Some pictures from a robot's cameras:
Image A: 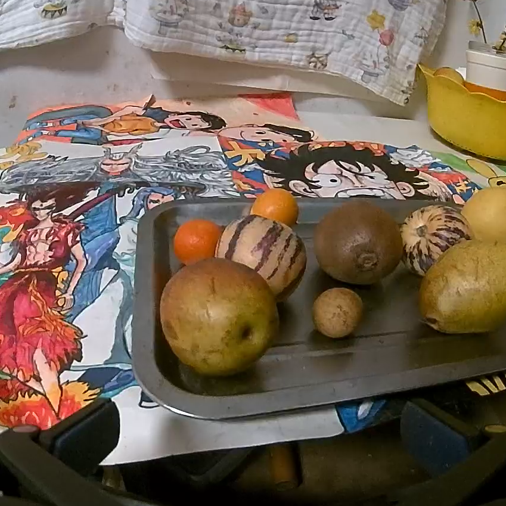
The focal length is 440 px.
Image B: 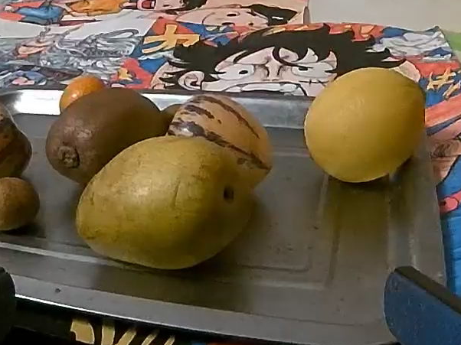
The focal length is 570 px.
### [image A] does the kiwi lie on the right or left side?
right

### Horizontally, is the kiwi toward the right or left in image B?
left

